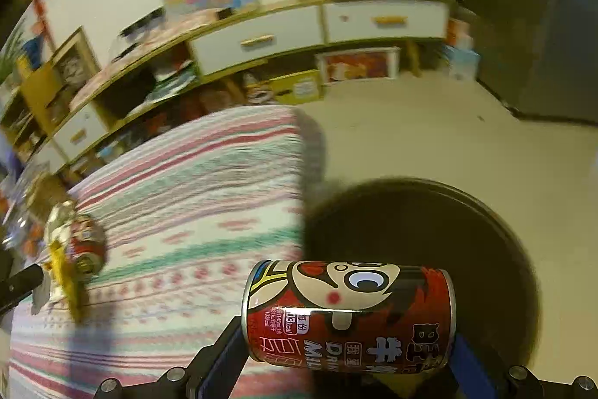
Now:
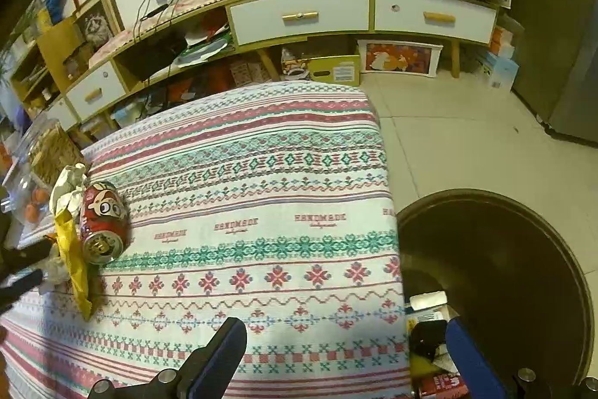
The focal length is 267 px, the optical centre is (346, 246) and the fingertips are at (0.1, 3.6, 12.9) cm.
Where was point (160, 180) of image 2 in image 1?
[128, 209]
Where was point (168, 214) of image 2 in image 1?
[134, 235]
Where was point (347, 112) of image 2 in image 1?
[273, 130]
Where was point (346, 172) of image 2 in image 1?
[263, 182]
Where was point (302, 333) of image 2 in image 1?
[216, 316]
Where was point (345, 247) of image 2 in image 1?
[251, 244]
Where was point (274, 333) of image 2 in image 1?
[197, 317]
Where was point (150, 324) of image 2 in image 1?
[120, 321]
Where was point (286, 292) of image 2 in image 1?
[207, 284]
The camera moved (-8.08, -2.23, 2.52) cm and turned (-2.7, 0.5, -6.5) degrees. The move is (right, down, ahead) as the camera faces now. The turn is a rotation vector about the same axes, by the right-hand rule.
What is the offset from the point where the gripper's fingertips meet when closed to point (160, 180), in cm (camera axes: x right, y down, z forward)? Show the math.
Same point in image 1: (128, 209)
Lens distortion: too large to triangulate
Depth by eye: about 23.6 cm
Right of the camera: about -20.6 cm
Down from the camera: about -7.3 cm
Offset = (right, down, depth) - fingertips = (-20.6, -7.3, 23.6) - (0.1, 3.6, 12.9) = (-20.7, -10.9, 10.7) cm
Would closing now pinch that exact spot? no
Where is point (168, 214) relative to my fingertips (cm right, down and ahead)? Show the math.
Same point in image 1: (134, 235)
Lens distortion: too large to triangulate
Depth by eye: about 21.3 cm
Right of the camera: about -17.0 cm
Down from the camera: about -3.0 cm
Offset = (right, down, depth) - fingertips = (-17.0, -3.0, 21.3) - (0.1, 3.6, 12.9) = (-17.1, -6.6, 8.4) cm
Would closing now pinch that exact spot? no
